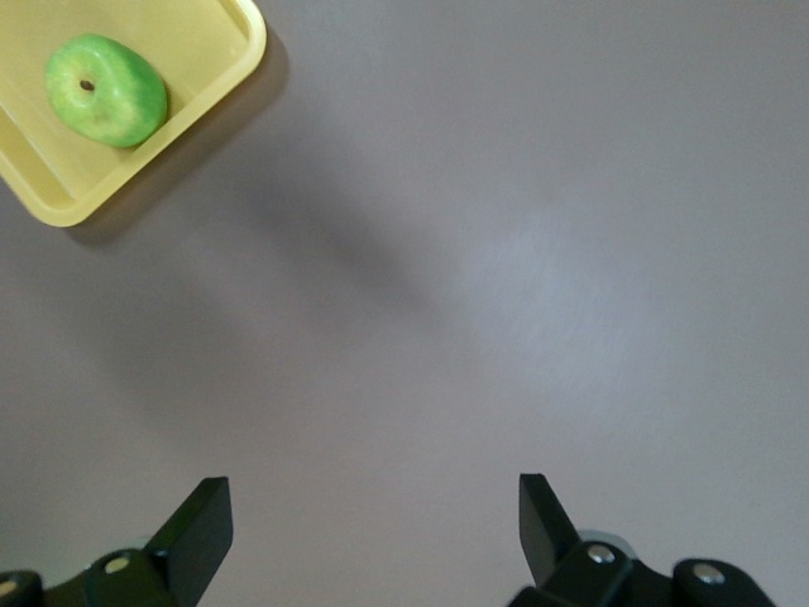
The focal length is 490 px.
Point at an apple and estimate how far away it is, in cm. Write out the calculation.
Location: (105, 89)
Endpoints: (70, 126), (139, 56)
Apparent span = √((139 − 70)² + (126 − 56)²) = 98 px
Real span ≈ 7.6 cm
Distance = focal length × real span / apparent span = 490 × 7.6 / 98 = 38.0 cm
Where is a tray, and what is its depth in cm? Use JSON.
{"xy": [204, 44], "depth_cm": 41.6}
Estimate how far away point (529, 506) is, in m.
0.134
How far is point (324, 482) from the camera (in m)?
0.456
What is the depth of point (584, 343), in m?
0.419
